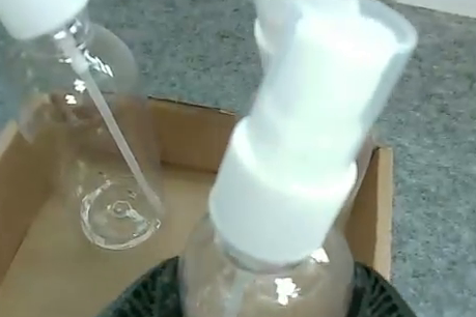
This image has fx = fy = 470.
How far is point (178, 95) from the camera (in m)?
0.260
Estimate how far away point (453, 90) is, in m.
0.272
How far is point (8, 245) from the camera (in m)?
0.195
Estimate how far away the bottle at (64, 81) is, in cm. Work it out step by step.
Real size: about 3.5 cm
Opposite edges: (20, 98), (132, 57)
Apparent size = sqrt((132 - 20)^2 + (98 - 57)^2) = 119 px
Distance = focal length * real size / apparent size = 470 * 3.5 / 119 = 13.8 cm
